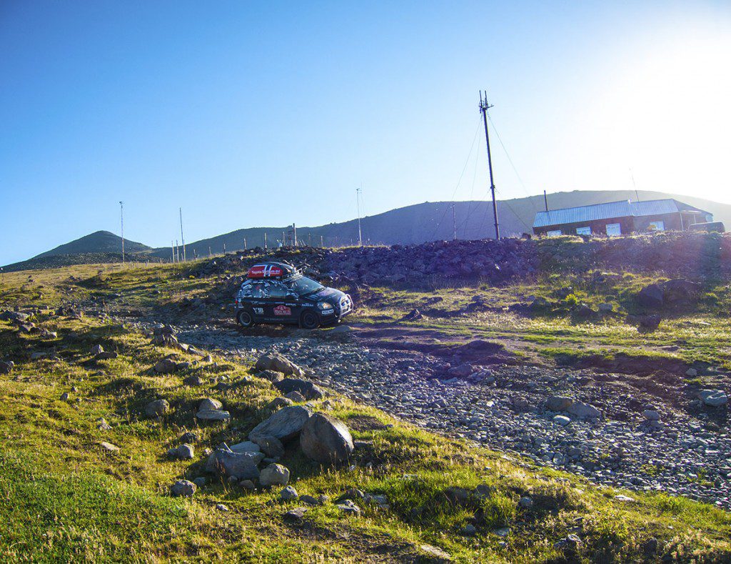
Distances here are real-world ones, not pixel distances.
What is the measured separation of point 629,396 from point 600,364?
2.30 m

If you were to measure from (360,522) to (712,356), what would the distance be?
10581 millimetres

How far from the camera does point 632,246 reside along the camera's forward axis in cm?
2986

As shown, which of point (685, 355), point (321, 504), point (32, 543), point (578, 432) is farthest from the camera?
point (685, 355)

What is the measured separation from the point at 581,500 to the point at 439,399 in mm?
5261

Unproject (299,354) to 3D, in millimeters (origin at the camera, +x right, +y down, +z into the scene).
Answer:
(-2169, 2368, 16281)

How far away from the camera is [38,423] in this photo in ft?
27.5

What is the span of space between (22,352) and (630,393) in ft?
52.2

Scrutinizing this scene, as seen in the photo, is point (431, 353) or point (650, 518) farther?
point (431, 353)

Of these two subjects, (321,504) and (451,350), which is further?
(451,350)

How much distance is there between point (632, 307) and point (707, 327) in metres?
3.77

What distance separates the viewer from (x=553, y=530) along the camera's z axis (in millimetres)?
5391

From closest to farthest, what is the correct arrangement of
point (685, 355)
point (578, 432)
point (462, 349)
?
point (578, 432) < point (685, 355) < point (462, 349)

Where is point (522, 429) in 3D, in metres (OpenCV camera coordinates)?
(2.90, 2.71, 9.13)

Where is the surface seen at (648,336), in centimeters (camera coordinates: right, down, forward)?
(857, 164, 1500)

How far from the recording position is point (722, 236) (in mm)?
27875

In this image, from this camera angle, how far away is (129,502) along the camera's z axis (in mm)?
5727

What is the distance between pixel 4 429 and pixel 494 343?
39.3 ft

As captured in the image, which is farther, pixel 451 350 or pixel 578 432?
pixel 451 350

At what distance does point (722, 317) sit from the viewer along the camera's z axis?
17953mm

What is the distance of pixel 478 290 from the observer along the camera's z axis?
26812 millimetres

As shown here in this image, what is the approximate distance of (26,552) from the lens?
470 centimetres

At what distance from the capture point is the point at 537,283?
2712cm
